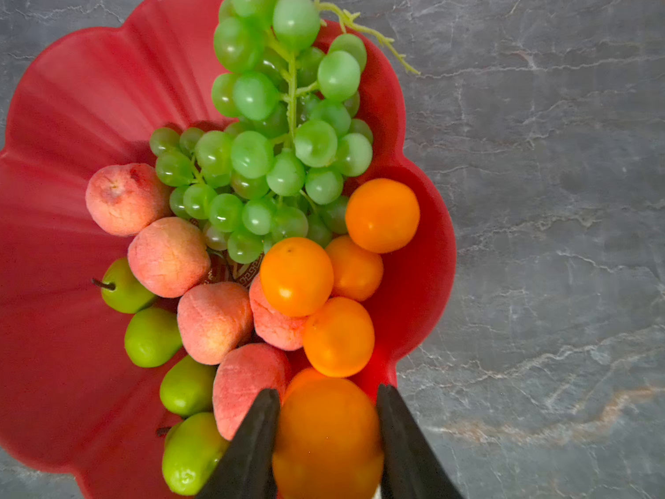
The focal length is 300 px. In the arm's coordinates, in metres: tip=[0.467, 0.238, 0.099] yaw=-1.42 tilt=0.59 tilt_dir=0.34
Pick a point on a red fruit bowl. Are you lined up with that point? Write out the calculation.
Red fruit bowl: at (75, 413)
Spot straight below the gripper: (328, 403)
Error right in the image: about -0.143 m
Error up in the image: about -0.034 m
Image right, in the arm's axes = (cos(yaw), sin(yaw)) = (cos(-1.42), sin(-1.42)) = (0.150, -0.989)
Image up, in the arm's axes = (-sin(yaw), cos(yaw)) = (0.989, 0.150)
Move = error right * image right + error up * image up = -0.143 * (0.150, -0.989) + (-0.034) * (0.989, 0.150) = (-0.055, 0.136) m
New position = tip + move = (0.467, 0.238) + (-0.055, 0.136) = (0.412, 0.374) m
Distance to move = sqrt((-0.055)^2 + 0.136^2) = 0.147 m
Lined up (within 0.02 m)? 0.147 >= 0.02, so no
